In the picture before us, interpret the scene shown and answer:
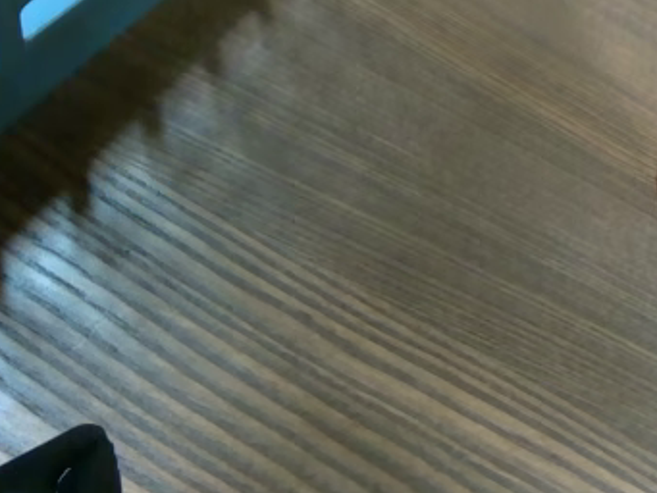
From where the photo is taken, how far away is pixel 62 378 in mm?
192

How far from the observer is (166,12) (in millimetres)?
261

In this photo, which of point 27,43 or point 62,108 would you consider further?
point 62,108

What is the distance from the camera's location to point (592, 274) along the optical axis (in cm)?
24.5

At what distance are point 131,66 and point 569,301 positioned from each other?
190 mm

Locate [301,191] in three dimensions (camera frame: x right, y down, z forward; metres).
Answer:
(-0.009, -0.020, 0.236)

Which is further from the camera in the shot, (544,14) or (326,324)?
(544,14)

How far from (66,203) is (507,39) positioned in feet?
0.691

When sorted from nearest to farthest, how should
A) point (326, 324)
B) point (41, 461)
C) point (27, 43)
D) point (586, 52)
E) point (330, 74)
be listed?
point (41, 461), point (27, 43), point (326, 324), point (330, 74), point (586, 52)

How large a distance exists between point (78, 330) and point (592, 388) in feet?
0.576

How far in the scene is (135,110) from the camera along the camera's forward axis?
237 millimetres

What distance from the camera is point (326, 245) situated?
228 mm

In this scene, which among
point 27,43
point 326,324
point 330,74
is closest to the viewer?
point 27,43

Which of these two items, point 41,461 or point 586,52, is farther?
point 586,52

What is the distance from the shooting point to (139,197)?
0.222 m

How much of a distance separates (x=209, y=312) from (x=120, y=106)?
0.279 feet

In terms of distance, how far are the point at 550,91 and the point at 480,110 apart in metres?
0.044

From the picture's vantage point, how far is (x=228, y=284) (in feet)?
0.703

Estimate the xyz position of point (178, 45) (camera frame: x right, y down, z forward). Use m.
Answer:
(-0.058, -0.079, 0.255)

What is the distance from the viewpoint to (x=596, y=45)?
12.32 inches

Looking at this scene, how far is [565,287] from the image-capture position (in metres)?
0.240

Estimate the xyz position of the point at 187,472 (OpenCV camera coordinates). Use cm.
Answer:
(-3.9, 6.4, 18.6)

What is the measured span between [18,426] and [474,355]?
5.54 inches
